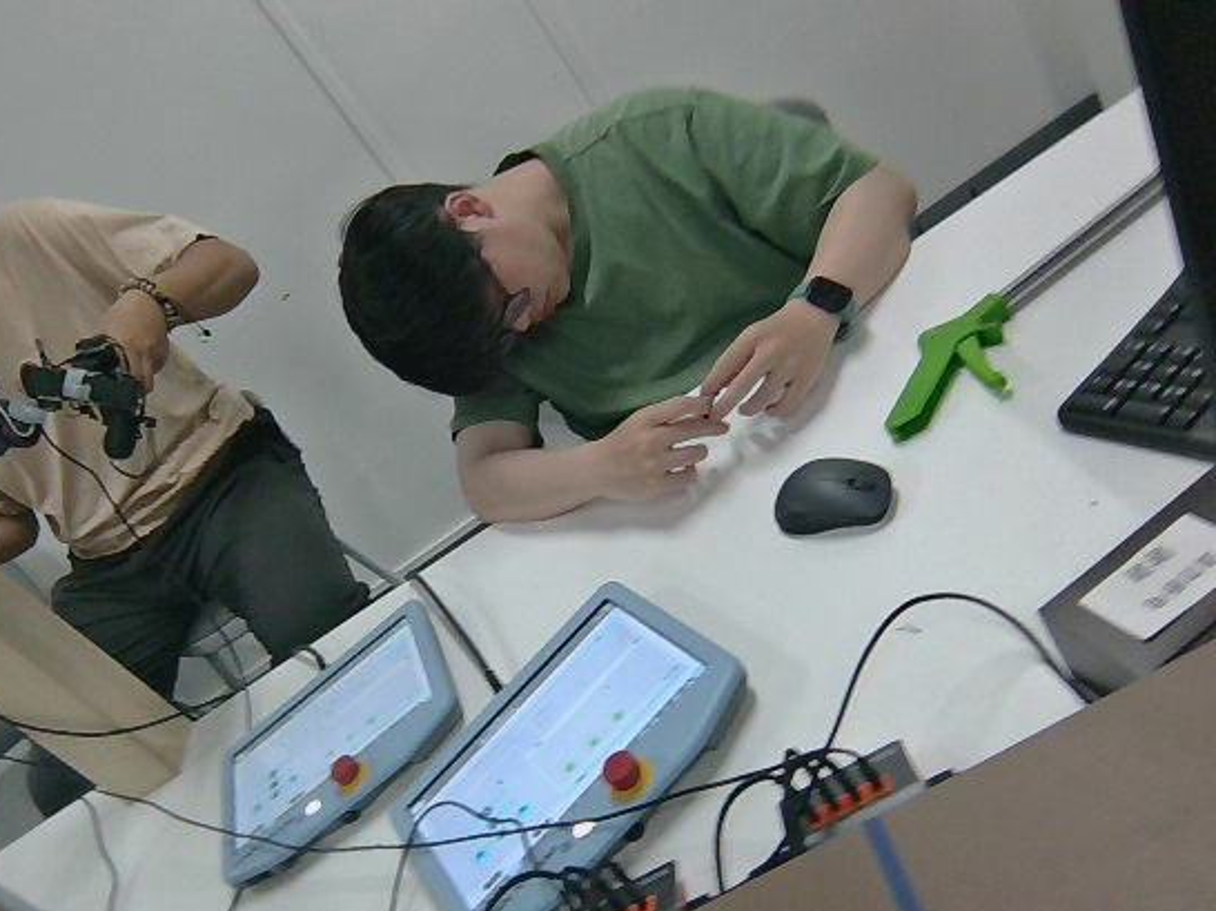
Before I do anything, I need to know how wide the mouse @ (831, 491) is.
In reality, the mouse @ (831, 491) is 6.3 centimeters wide.

